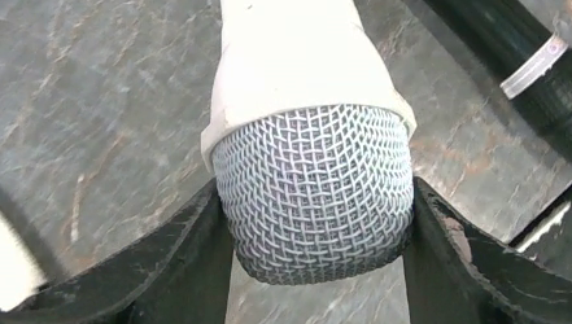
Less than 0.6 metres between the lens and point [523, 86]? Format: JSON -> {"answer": true}
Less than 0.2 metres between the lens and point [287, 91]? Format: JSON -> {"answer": true}
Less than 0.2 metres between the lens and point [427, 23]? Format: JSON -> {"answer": false}
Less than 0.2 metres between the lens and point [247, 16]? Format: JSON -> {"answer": true}
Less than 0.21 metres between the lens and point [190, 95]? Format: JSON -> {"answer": false}
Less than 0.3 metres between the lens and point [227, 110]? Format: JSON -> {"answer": true}
